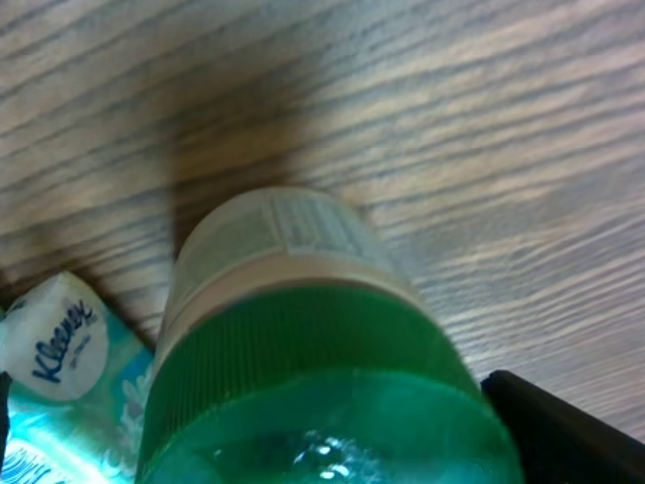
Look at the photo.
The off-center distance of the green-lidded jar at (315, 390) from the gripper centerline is 9mm right.
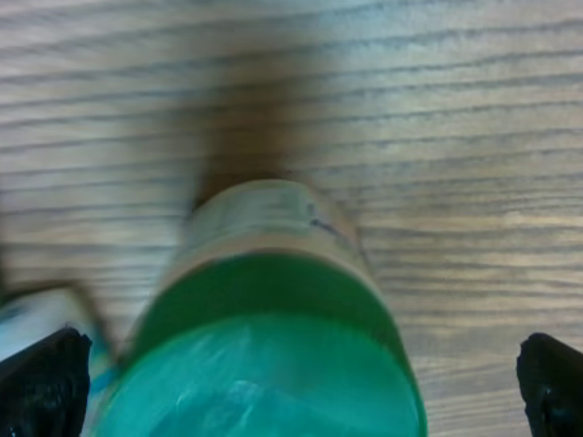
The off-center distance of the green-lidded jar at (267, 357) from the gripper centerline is 7mm left.
